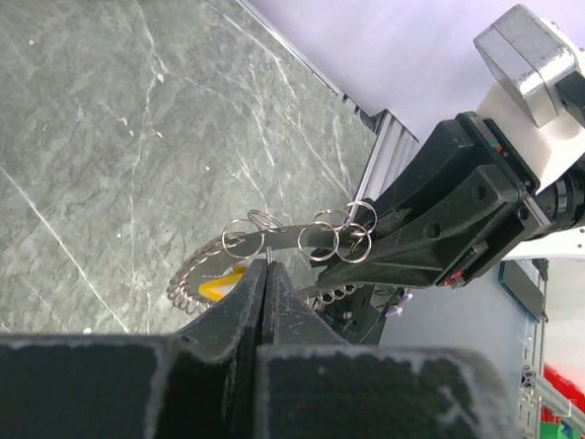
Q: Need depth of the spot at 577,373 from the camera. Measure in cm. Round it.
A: 180 centimetres.
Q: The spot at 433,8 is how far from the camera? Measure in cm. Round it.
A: 55 centimetres.
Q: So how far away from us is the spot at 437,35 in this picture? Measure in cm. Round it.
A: 58 centimetres.
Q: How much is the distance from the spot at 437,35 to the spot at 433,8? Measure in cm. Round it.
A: 4 centimetres.
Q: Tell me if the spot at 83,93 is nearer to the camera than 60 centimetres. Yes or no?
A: Yes.
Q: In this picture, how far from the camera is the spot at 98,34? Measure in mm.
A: 447 millimetres.
